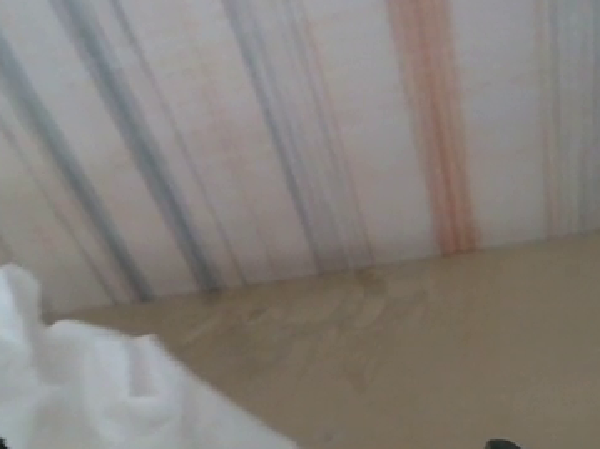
Query: Camera distance of pixel x=502, y=247? In cm, please.
Result: 66.9 cm
Query: Pixel x=24, y=234 from pixel x=589, y=266, distance? In cm, please.
Result: 57.0 cm
Query: Is pixel x=353, y=341 more distant from the camera than 30 cm? (yes/no)
Result: Yes
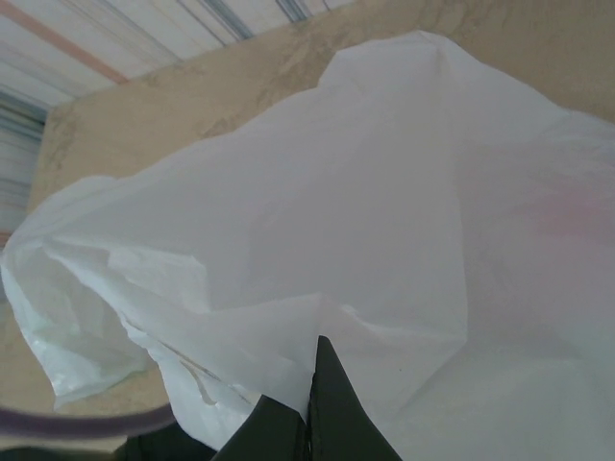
Query: Camera distance of pixel x=340, y=253? In cm, please.
Result: 37.2 cm
Query: Pixel x=417, y=271 from pixel x=59, y=41, distance? In cm, please.
Result: 59.9 cm
Query: Is pixel x=59, y=41 more distant from the camera than 26 cm? (yes/no)
Result: Yes
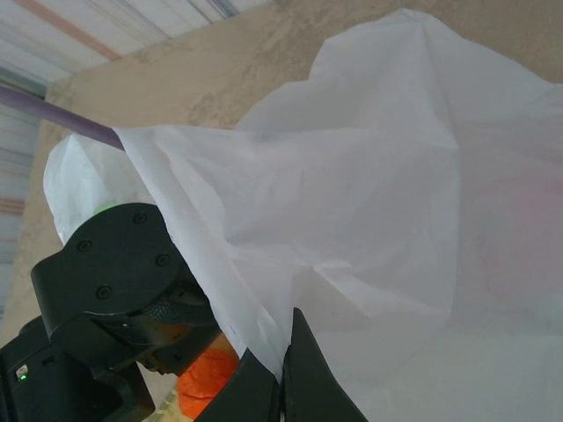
Query: Camera distance of pixel x=449, y=349? In cm, please.
Result: 28.0 cm
Query: Pixel x=372, y=68 from pixel x=449, y=349, distance? In cm, please.
Result: 26.2 cm
Query: Is pixel x=285, y=62 more distant from the camera than 60 cm? (yes/no)
Result: No
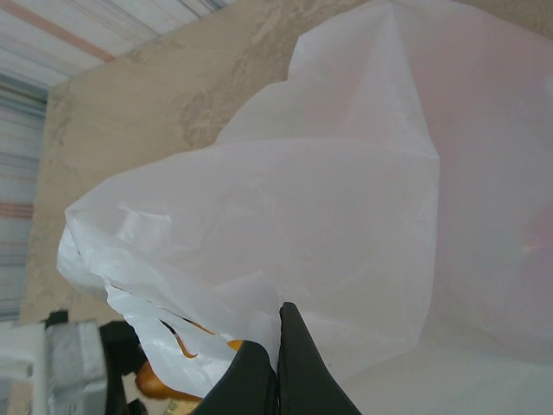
Query: Camera distance of pixel x=340, y=156? In cm, please.
Result: 31.9 cm
Query: Pixel x=411, y=377 from pixel x=181, y=74, distance? In cm, please.
Result: 46.0 cm
Query: Is pixel x=383, y=21 more distant from the camera than 45 cm? (yes/no)
Result: No
